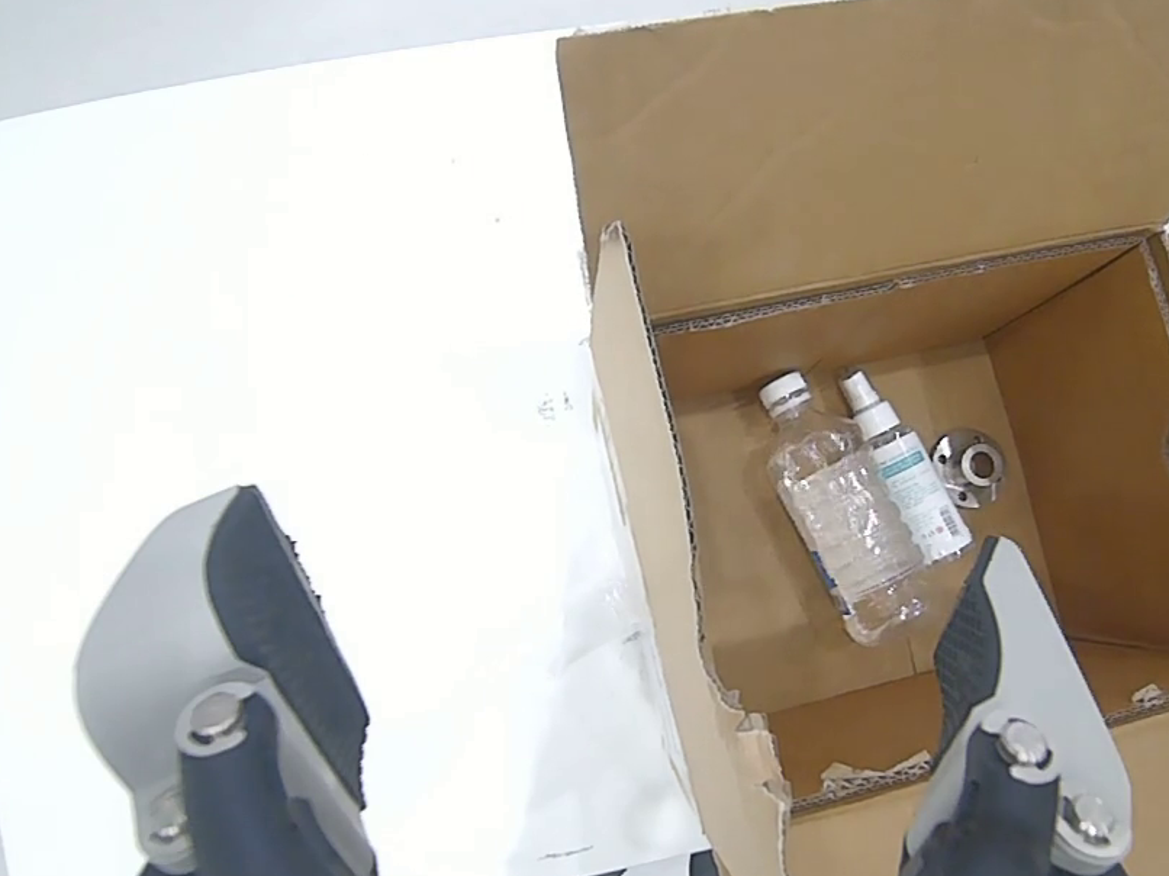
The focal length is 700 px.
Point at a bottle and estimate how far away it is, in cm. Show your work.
Position in the image: (847, 530)
Opposite edges: (795, 525), (882, 480)
Apparent span = sqrt((882 - 795)**2 + (525 - 480)**2) = 98 px
Real span ~ 6.4 cm
Depth = focal length * real span / apparent span = 700 * 6.4 / 98 = 45.7 cm
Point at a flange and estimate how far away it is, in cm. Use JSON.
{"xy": [971, 460], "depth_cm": 48.3}
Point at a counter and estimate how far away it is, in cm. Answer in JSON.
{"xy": [241, 315], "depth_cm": 47.1}
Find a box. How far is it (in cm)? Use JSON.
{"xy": [894, 170], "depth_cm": 29.5}
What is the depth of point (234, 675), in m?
0.09
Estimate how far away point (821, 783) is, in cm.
32.3
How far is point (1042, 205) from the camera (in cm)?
32.6
